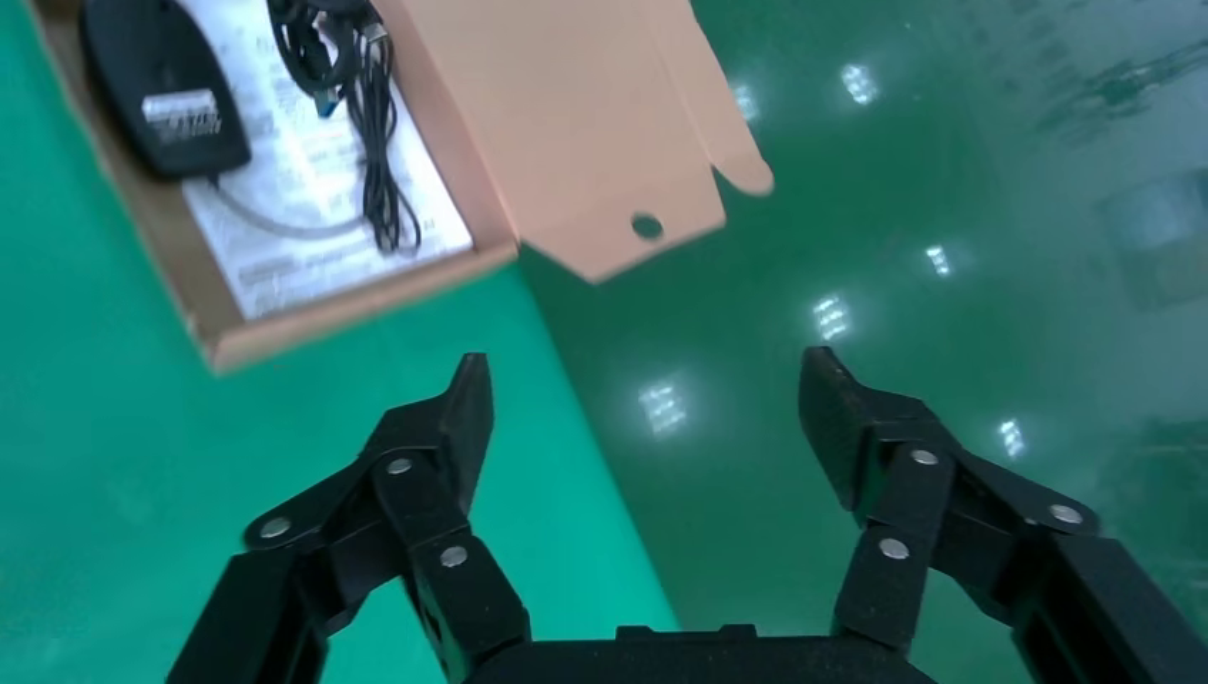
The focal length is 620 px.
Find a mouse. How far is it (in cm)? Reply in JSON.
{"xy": [157, 74], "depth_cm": 32.9}
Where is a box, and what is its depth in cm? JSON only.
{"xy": [567, 96], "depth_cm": 41.9}
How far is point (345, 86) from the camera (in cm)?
38.8
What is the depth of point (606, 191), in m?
0.42
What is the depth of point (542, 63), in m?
0.41
